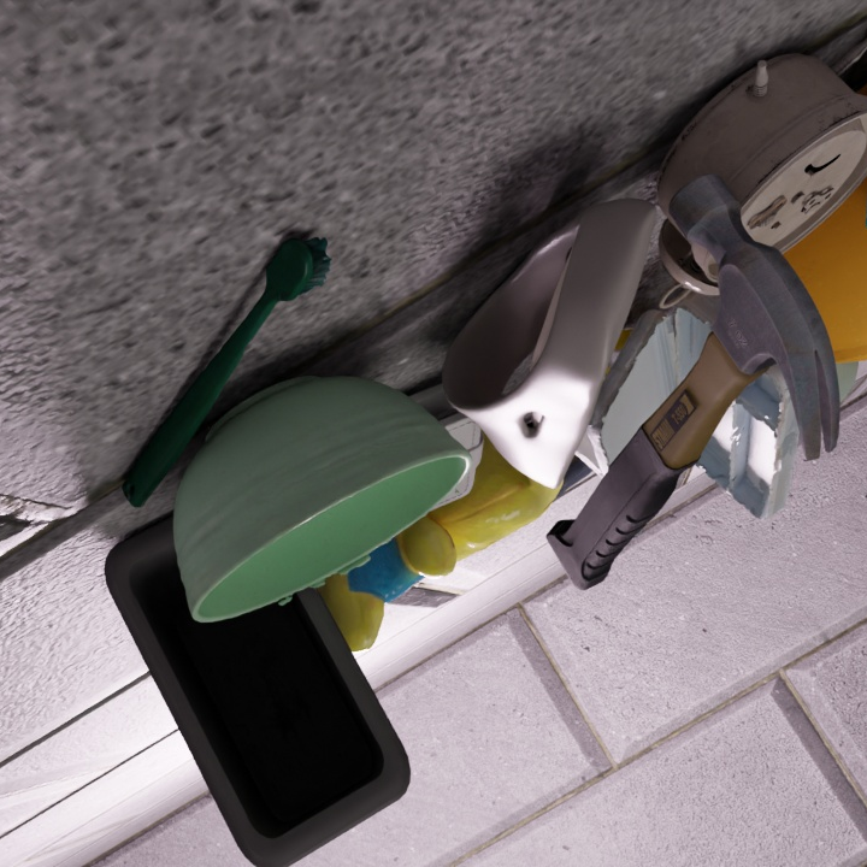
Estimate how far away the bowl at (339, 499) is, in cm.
53.2
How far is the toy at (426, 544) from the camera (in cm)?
77.3
